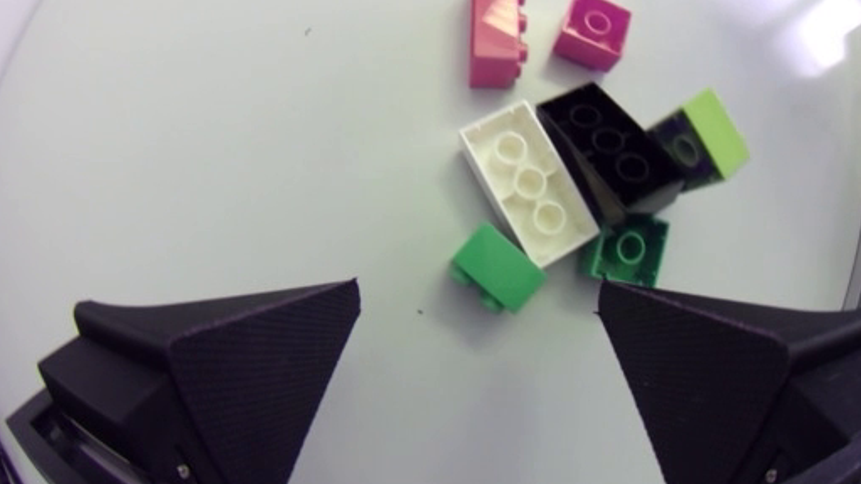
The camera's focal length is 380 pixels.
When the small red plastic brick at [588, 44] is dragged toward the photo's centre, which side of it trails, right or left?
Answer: right
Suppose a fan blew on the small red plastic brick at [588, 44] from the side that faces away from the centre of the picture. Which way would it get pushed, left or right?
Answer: left
